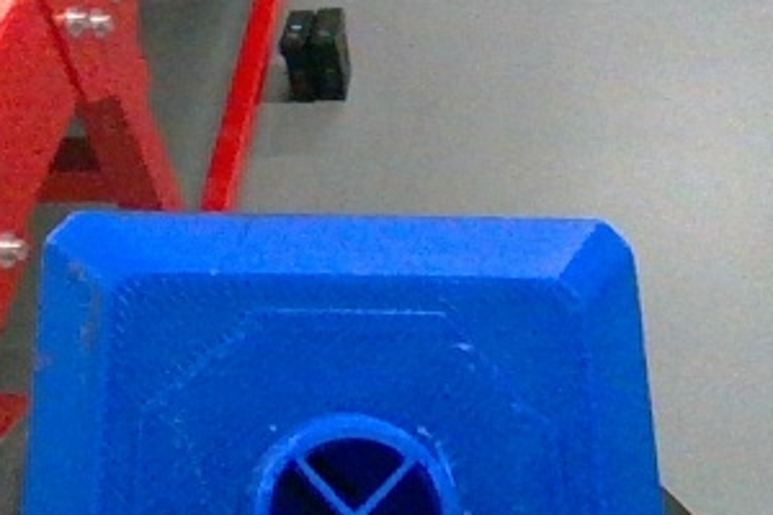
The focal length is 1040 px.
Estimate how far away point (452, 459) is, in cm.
6.8
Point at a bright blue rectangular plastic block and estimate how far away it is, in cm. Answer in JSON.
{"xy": [341, 495], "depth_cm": 6.8}
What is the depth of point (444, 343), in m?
0.07
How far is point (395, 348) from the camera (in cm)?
6.9
